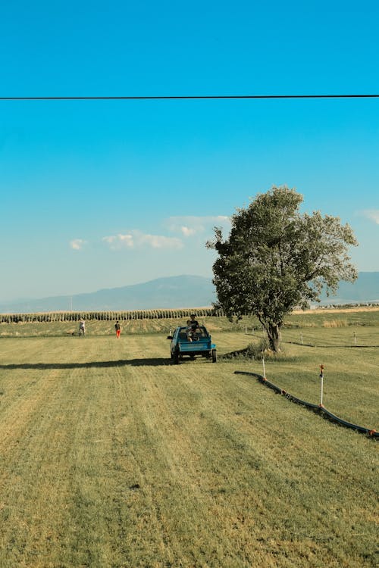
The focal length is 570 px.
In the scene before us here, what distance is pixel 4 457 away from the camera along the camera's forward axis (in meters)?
12.3

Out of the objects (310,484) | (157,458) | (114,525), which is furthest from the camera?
(157,458)

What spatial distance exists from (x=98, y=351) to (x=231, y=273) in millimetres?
17095

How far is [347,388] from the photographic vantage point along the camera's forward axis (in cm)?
2014

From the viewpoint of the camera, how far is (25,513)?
29.7ft

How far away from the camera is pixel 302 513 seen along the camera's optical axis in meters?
8.64

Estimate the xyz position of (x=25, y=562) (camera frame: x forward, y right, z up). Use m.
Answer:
(7.39, -2.15, -3.64)

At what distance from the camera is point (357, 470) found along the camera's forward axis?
34.9 ft

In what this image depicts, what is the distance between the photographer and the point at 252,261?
3077 cm

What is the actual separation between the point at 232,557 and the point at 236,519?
1228mm

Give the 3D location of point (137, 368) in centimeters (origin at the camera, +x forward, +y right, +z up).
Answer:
(2861, -263, -428)

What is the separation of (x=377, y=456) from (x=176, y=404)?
753cm

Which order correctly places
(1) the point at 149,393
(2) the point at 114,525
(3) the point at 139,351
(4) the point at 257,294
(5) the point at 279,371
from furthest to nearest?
(3) the point at 139,351
(4) the point at 257,294
(5) the point at 279,371
(1) the point at 149,393
(2) the point at 114,525

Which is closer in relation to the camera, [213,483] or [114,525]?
[114,525]

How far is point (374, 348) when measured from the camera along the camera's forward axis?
3831 cm

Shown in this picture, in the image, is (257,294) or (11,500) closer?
(11,500)

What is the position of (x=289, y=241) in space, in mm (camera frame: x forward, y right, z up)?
(30797, 5429, 2333)

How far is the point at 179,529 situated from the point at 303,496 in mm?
2335

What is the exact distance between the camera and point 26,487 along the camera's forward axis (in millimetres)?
10273

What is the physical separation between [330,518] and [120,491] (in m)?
3.58

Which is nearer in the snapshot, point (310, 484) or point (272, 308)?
point (310, 484)

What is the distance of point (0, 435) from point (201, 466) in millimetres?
5909

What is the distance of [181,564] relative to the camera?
23.4 ft
